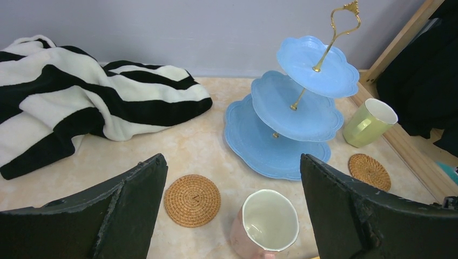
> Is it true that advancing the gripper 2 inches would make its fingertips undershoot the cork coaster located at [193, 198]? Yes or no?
yes
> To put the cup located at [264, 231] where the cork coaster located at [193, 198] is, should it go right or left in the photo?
left
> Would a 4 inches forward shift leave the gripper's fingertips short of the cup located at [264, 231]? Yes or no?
no
